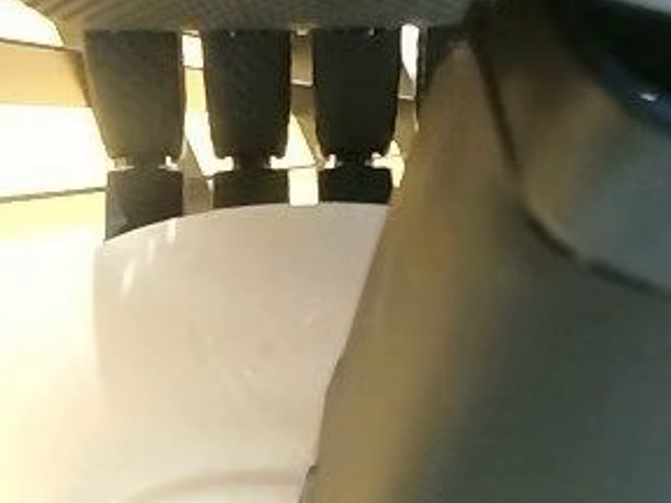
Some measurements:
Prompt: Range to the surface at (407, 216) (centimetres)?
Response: 6.9 centimetres

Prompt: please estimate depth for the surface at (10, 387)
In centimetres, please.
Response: 12.0 centimetres

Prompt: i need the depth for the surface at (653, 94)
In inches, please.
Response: 2.0 inches

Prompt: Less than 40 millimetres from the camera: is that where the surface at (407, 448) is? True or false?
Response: False

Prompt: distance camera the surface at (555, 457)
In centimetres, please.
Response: 6.7 centimetres

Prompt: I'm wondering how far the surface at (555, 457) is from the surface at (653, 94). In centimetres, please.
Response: 3.4 centimetres

